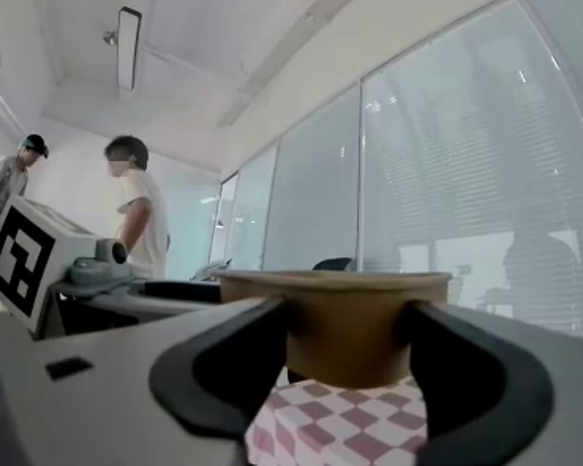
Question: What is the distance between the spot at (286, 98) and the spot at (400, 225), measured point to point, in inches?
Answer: About 76.0in, straight-line.

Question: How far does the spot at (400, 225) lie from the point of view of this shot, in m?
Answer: Around 1.013m.

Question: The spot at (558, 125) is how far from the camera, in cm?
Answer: I'd say 43.5cm.

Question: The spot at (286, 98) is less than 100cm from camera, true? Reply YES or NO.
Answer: NO.

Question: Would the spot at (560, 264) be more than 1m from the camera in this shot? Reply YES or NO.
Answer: NO.

